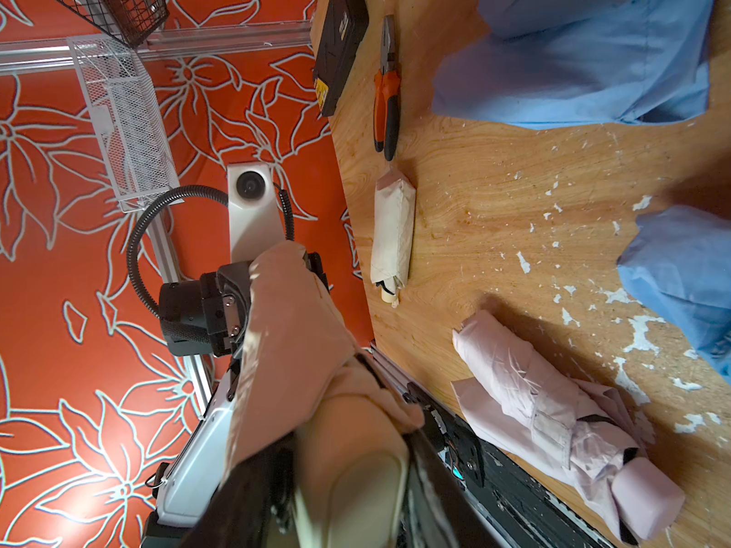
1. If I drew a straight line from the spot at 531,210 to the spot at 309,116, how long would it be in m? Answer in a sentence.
That's roughly 0.618 metres.
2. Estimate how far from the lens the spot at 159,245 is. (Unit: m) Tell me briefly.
Somewhere near 0.619 metres.
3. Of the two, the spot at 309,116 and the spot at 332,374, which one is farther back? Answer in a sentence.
It would be the spot at 309,116.
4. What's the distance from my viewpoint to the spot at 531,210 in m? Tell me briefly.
About 0.274 metres.
